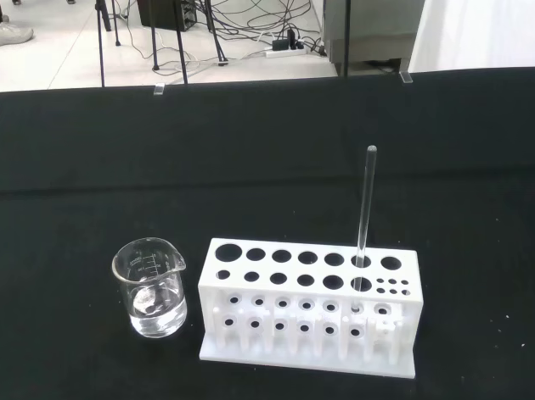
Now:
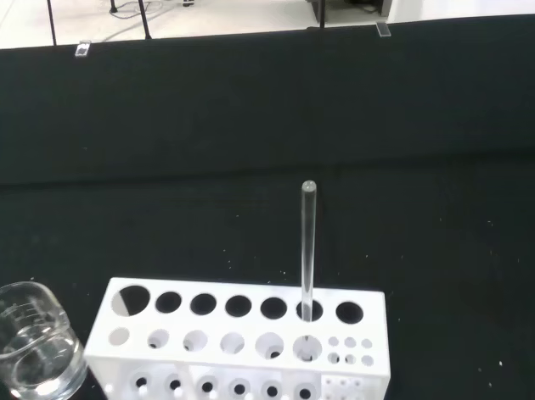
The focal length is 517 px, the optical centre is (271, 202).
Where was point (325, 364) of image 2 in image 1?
[375, 294]
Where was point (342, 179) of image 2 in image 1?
[377, 186]
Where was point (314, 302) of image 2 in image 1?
[365, 256]
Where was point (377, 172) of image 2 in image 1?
[405, 182]
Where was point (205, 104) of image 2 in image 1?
[262, 131]
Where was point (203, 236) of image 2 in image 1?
[268, 225]
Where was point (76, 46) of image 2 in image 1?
[153, 86]
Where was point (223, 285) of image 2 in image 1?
[295, 244]
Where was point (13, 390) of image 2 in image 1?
[135, 319]
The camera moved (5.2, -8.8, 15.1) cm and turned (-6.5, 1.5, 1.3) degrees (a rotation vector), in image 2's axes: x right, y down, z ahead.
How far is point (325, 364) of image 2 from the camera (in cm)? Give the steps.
Match in image 1: (375, 294)
Lens distortion: small
Without the rotation = (375, 294) rotated by (6.5, -1.5, -1.3) degrees = (361, 232)
Disparity in y = 232 - 364 = -132 px
Pixels from centre = 232 - 202 = 30 px
Depth = (focal length * move down - pixels from centre * move ahead) / disparity = (517 * (-8.8) - 30 * 15.1) / (-132) = (-4549.6 - 453) / (-132) = -5002.6 / (-132) = 37.9 cm
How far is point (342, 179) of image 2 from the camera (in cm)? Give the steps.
Match in image 1: (377, 186)
Lens distortion: small
Without the rotation = (377, 186) rotated by (6.5, -1.5, -1.3) degrees = (363, 125)
Disparity in y = 125 - 179 = -54 px
Pixels from centre = 125 - 202 = -77 px
Depth = (focal length * move down - pixels from centre * move ahead) / disparity = (517 * (-8.8) - (-77) * 15.1) / (-54) = (-4549.6 - (-1162.7)) / (-54) = -3386.9 / (-54) = 62.7 cm
